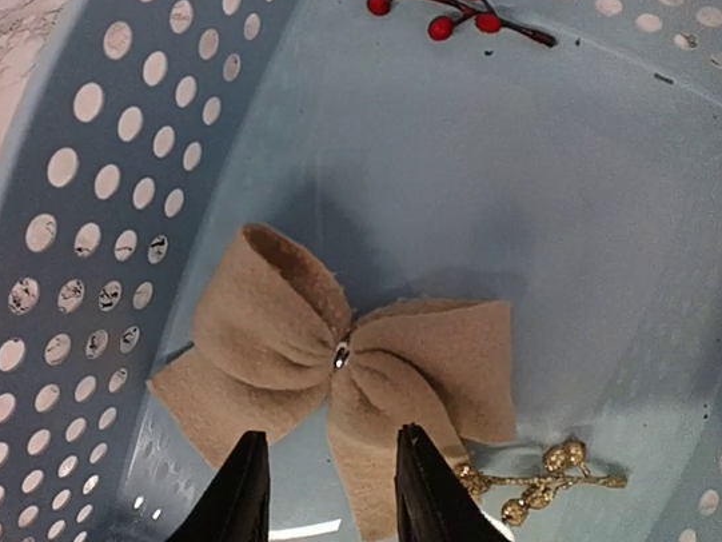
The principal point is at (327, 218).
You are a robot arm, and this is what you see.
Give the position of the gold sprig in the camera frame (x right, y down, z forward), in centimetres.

(7.4, 7.2, 11.4)

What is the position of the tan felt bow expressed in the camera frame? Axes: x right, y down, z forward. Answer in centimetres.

(2.7, 3.8, 11.8)

